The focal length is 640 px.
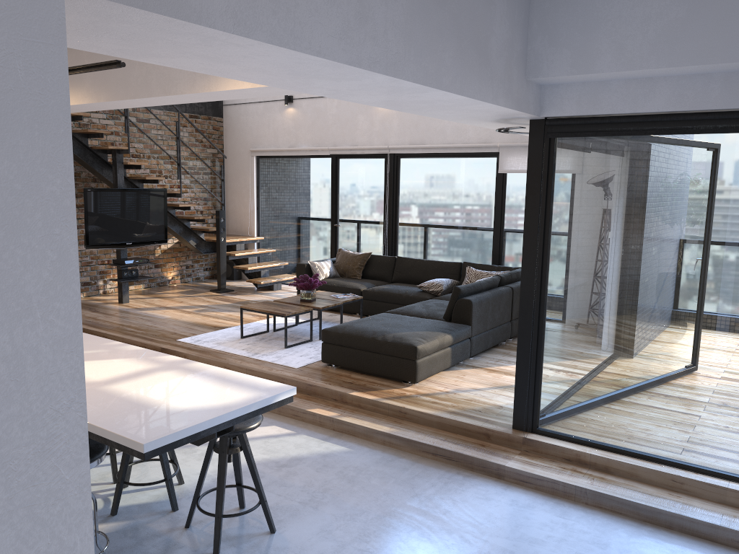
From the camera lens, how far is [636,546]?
10.9 ft

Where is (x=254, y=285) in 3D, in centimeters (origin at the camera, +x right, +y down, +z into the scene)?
(-178, -2, 990)

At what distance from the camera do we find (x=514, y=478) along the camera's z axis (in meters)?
3.99

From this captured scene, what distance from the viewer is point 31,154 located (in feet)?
2.02

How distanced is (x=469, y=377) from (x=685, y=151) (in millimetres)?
2620

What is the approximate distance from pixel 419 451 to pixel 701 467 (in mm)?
1721

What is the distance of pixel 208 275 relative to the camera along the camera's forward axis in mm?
10680

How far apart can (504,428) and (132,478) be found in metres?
2.43

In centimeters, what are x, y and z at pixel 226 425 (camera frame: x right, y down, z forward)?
(-58, 57, 261)

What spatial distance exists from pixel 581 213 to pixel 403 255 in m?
5.11

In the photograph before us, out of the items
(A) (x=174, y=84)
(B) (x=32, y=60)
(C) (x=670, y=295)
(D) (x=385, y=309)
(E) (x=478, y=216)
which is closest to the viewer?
(B) (x=32, y=60)

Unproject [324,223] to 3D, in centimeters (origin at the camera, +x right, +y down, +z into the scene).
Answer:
(-69, -97, 973)

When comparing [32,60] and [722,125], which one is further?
[722,125]

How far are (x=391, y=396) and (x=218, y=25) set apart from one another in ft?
11.9

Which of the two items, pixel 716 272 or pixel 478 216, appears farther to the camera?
pixel 478 216

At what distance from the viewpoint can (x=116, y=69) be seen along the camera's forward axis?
15.8 ft

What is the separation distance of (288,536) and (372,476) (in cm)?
84

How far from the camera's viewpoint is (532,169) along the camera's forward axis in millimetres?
4067

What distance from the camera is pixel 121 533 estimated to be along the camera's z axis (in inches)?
132

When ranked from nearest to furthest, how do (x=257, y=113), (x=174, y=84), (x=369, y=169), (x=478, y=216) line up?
(x=174, y=84)
(x=478, y=216)
(x=369, y=169)
(x=257, y=113)

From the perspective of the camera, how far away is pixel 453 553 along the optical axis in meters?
3.23

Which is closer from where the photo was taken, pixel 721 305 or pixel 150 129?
pixel 721 305

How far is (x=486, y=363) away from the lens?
5.96 m
